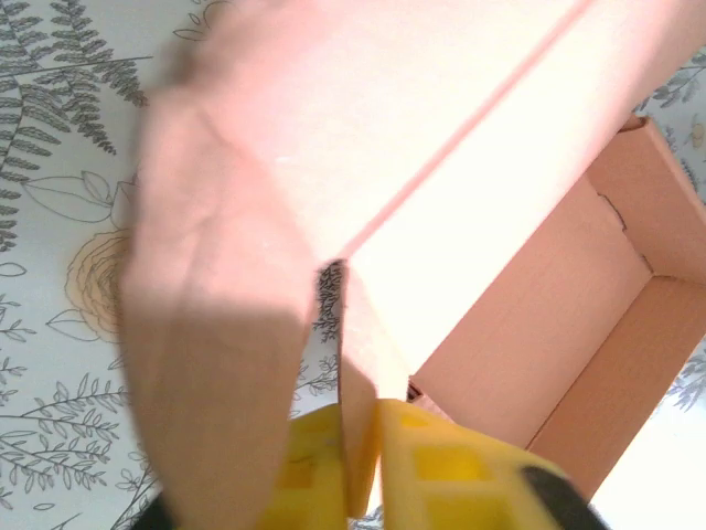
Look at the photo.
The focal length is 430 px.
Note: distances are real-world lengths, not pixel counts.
* **Euclidean the spot at pixel <301, 162>–the spot at pixel <320, 301>:** 0.061 m
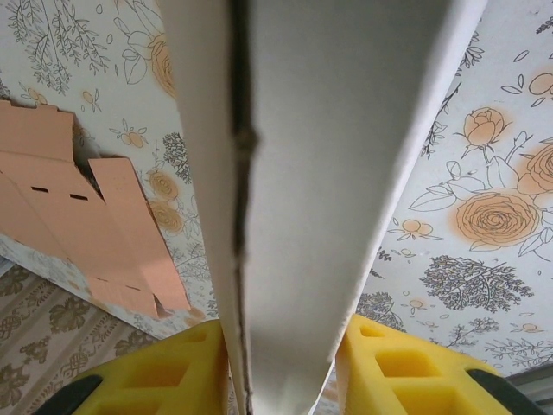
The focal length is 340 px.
* **Euclidean the spot at pixel <241, 342>–the spot at pixel <390, 268>:** 0.188 m
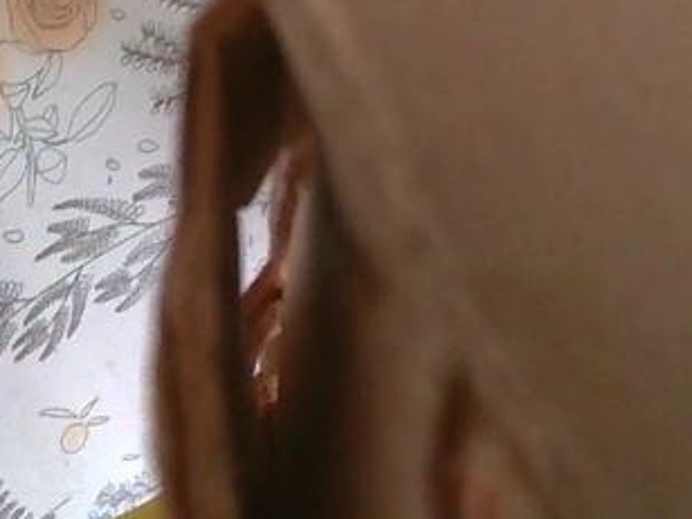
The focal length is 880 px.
* **Euclidean the spot at pixel <23, 198>–the spot at pixel <88, 457>:** 0.074 m
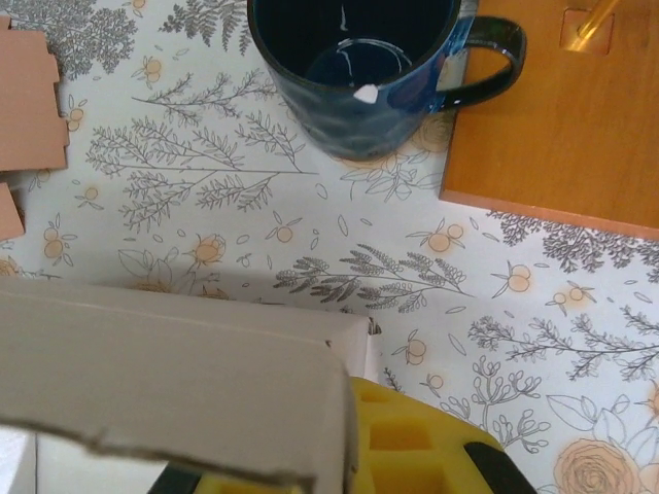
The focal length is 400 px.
* **Euclidean the spot at pixel <421, 390>–the spot at pixel <391, 33>:** 0.195 m
